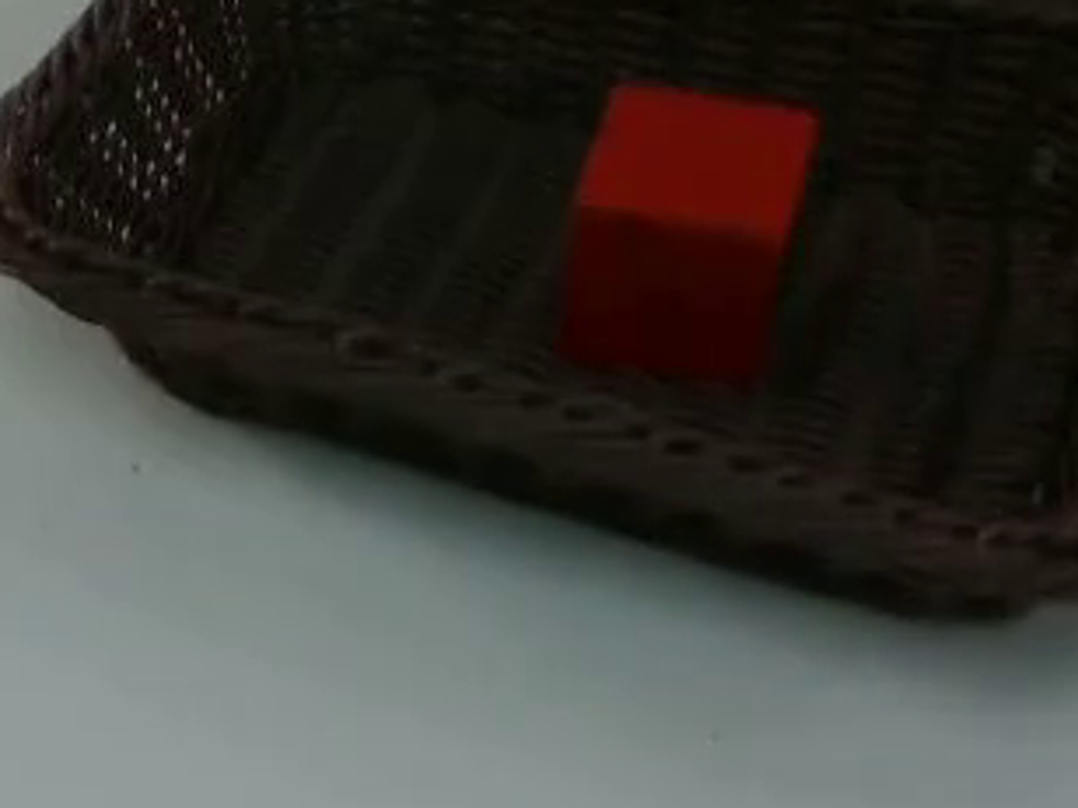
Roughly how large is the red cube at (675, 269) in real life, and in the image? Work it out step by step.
Real size ≈ 6.7 cm
Opposite edges: (655, 372), (711, 95)
Size in pixels = sqrt((711 - 655)^2 + (372 - 95)^2) = 283 px
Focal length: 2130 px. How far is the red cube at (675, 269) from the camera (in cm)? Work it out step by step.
Distance = focal length * real size / size in pixels = 2130 * 6.7 / 283 = 50.4 cm
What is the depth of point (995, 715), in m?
0.47
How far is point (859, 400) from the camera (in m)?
0.52
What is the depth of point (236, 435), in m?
0.54
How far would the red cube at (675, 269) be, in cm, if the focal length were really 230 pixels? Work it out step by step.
Distance = focal length * real size / size in pixels = 230 * 6.7 / 283 = 5.4 cm
